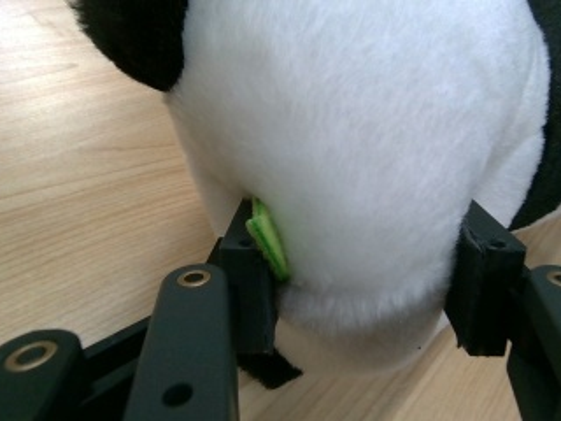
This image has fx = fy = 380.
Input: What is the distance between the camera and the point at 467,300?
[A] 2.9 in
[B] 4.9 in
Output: [A]
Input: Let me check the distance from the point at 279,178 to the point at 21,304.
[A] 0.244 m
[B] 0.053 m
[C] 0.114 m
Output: [C]
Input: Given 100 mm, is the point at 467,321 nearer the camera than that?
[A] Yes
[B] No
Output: [A]
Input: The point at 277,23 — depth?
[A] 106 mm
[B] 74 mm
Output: [B]
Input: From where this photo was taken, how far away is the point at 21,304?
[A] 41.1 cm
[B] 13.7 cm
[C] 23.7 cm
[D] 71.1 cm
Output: [B]
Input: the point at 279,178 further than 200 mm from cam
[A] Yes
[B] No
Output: [B]
